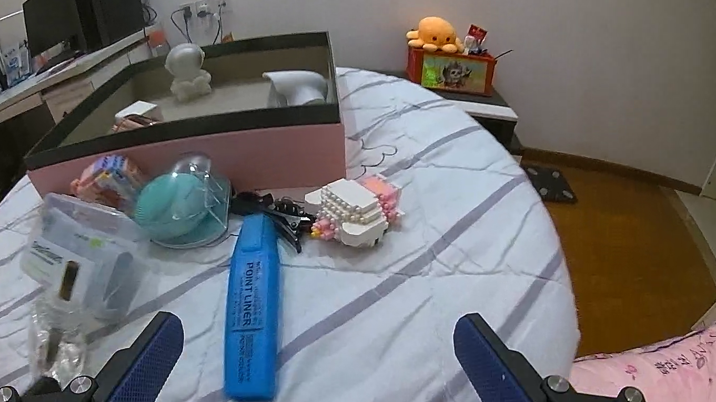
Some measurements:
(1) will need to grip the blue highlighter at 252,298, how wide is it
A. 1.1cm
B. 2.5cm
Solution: B. 2.5cm
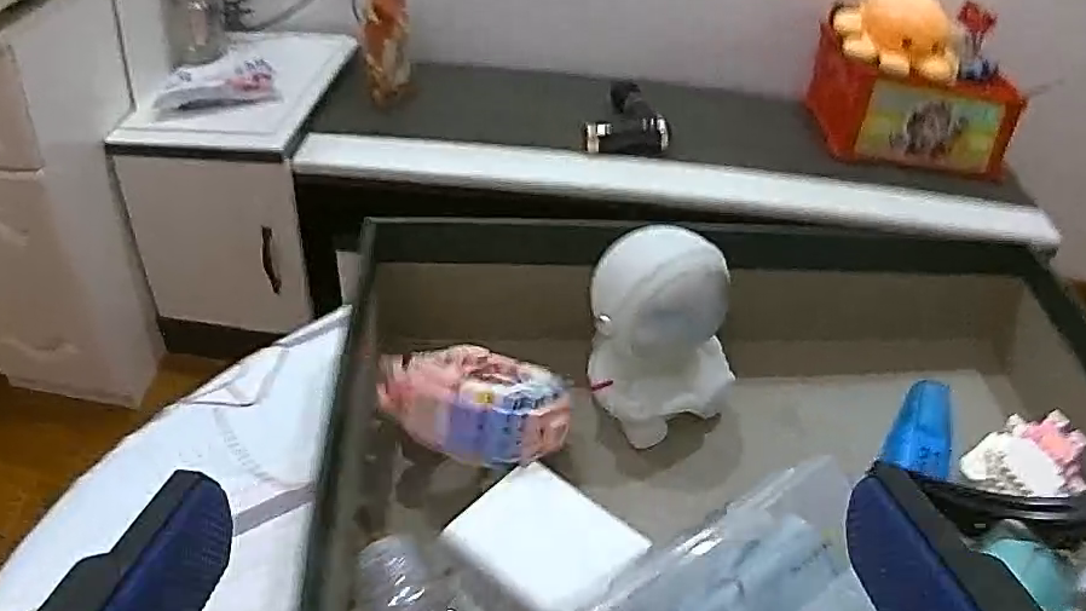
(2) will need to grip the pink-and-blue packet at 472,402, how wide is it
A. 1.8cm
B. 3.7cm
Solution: B. 3.7cm
